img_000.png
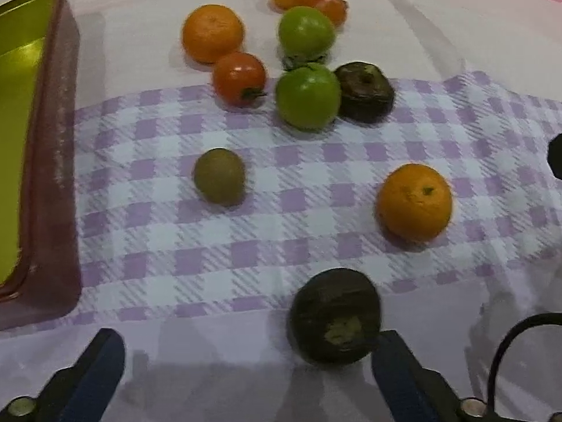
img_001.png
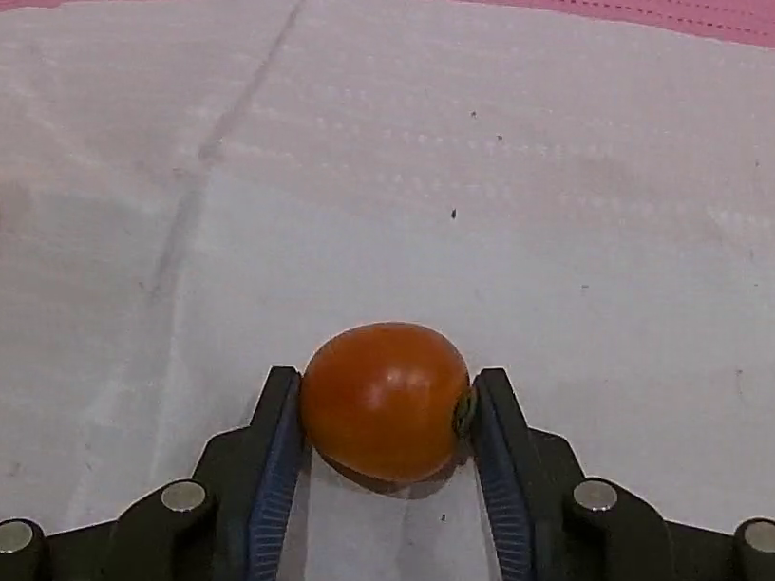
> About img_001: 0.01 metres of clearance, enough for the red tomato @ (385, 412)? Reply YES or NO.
NO
